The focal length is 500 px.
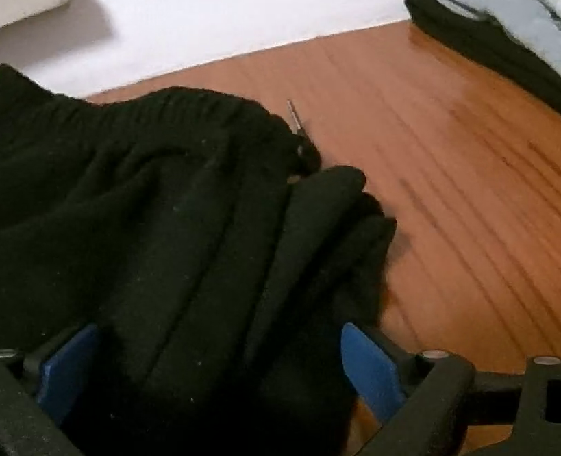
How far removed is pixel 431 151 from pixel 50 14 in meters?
0.30

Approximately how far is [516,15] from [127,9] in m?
0.29

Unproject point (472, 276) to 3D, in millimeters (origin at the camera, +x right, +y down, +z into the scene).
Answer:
(73, 19, 184)

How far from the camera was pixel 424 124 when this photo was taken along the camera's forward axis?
273 millimetres

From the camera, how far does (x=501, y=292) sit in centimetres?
17.5

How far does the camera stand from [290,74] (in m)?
0.36

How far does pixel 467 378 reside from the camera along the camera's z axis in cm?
8.8

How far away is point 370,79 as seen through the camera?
32.8cm

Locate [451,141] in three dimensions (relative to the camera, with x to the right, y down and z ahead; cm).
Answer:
(9.0, -4.4, 25.6)

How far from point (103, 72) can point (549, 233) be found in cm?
34.5

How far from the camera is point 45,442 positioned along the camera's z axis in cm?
6.3

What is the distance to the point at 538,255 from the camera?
185mm

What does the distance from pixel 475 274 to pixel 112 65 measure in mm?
325

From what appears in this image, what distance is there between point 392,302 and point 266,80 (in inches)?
8.82

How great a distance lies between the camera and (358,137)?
10.81 inches

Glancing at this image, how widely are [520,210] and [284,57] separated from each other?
0.24 meters

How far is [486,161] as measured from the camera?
0.24m

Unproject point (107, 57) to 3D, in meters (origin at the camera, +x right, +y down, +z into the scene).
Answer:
(-0.137, -0.137, 0.381)
